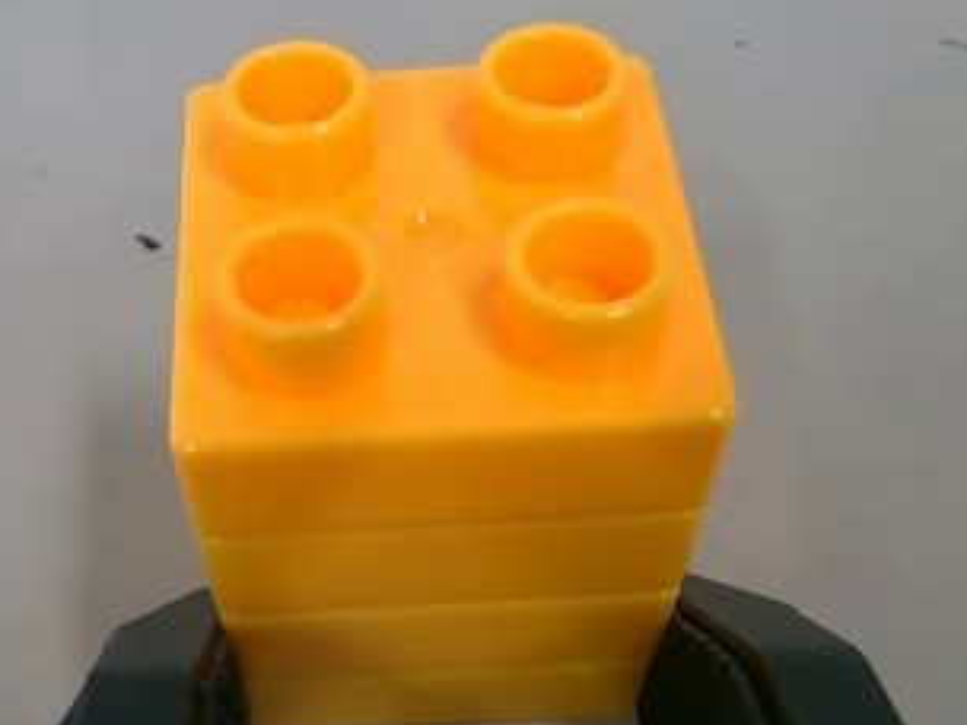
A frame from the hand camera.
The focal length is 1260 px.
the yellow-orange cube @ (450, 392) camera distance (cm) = 7
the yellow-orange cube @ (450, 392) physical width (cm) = 3
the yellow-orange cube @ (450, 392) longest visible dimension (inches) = 2
